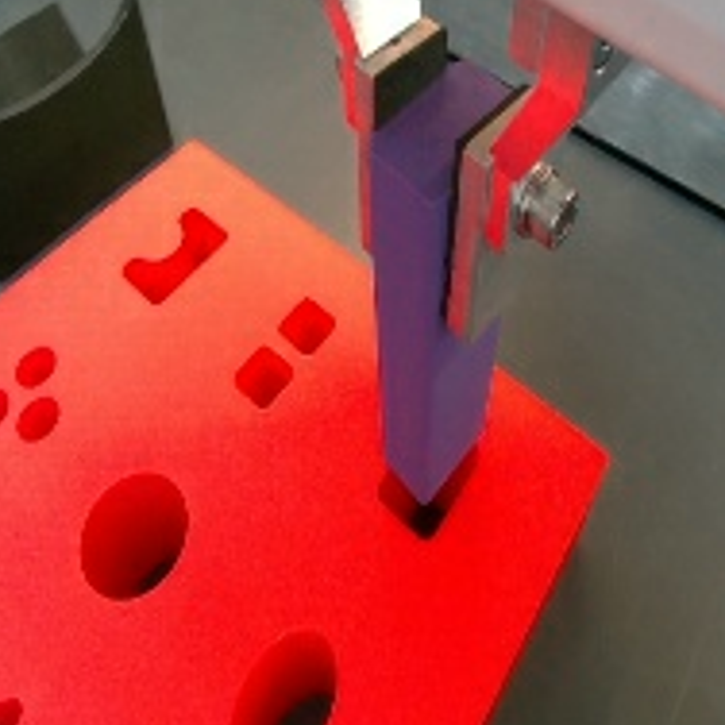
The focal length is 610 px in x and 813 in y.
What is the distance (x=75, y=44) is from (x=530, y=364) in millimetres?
330

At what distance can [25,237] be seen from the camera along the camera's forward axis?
13.17 inches

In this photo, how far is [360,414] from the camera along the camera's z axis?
8.81 inches

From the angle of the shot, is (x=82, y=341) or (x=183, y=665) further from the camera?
(x=82, y=341)

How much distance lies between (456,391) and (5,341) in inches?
7.24

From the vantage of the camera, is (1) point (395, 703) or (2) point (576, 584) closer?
(1) point (395, 703)

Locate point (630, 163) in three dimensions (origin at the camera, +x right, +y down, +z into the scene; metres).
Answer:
(0.167, -0.092, 0.367)

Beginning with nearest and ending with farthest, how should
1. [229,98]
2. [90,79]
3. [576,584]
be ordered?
[576,584], [90,79], [229,98]

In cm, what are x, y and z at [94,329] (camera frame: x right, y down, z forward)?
(-10.7, -1.0, 24.7)

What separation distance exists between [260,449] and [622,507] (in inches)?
6.18

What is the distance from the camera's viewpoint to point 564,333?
305 millimetres

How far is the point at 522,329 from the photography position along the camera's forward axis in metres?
0.31

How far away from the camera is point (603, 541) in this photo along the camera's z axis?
0.25 m

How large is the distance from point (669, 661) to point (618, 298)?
14.5 cm

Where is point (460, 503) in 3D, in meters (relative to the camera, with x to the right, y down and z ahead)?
(0.034, 0.036, 0.206)

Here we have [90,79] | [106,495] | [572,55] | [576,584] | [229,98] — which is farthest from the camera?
[229,98]

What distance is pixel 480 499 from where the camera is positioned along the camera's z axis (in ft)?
0.68

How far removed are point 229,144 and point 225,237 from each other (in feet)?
0.42

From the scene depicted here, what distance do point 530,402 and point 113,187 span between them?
0.879 feet

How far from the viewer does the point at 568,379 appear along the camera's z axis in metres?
0.29

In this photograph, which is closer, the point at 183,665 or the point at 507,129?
the point at 507,129

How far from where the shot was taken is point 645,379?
0.946ft

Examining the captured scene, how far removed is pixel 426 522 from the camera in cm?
24.4
